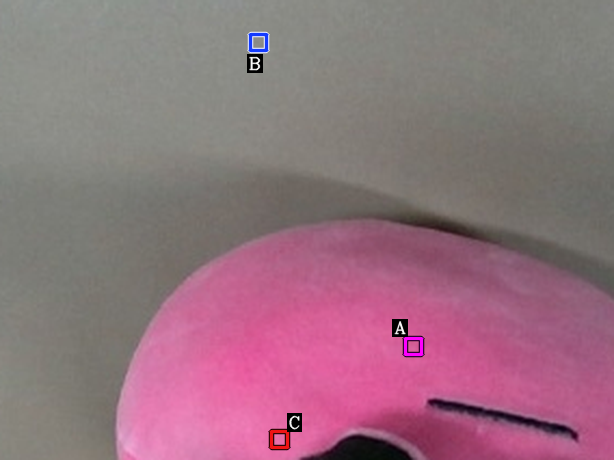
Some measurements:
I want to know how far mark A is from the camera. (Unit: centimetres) Around 18.7 centimeters
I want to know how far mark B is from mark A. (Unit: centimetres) Around 14.3 centimeters
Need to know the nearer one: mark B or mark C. Mark C
